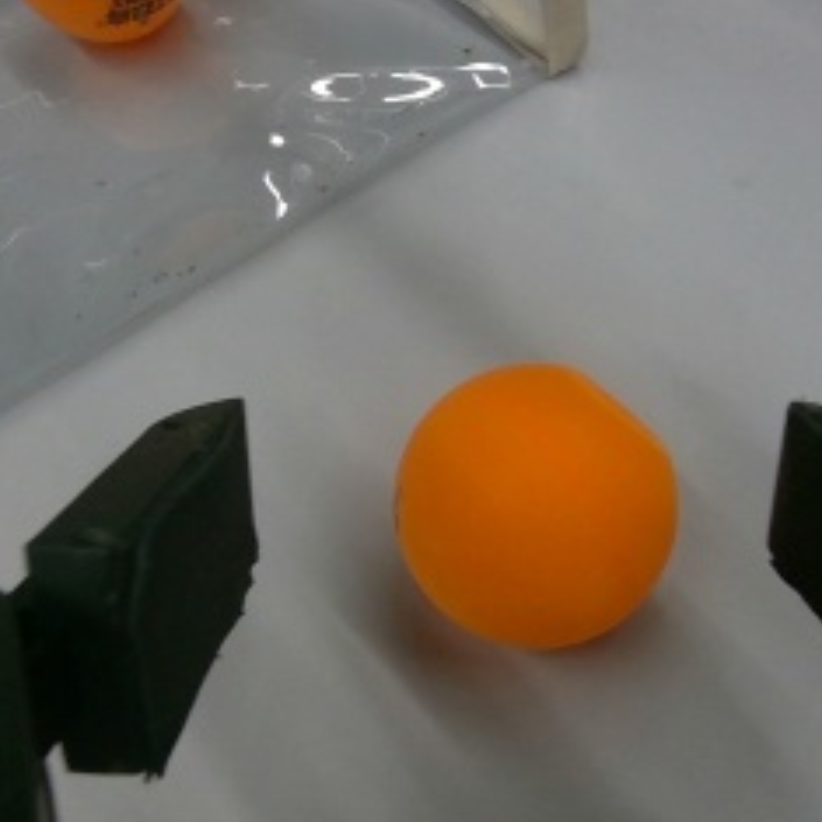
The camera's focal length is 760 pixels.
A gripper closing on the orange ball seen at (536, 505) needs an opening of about 3.8 cm.
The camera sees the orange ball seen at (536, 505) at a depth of 9.4 cm.
